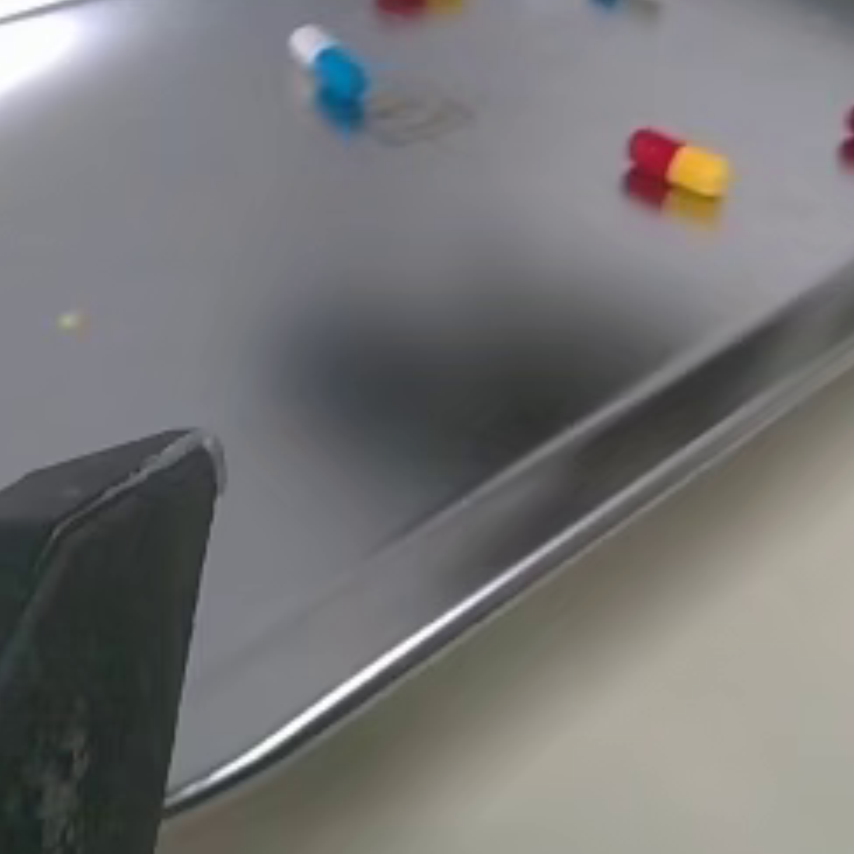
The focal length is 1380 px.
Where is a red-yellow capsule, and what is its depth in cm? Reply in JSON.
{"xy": [694, 169], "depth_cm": 23.7}
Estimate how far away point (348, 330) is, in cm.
19.6
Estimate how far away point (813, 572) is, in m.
0.163
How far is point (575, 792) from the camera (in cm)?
13.6
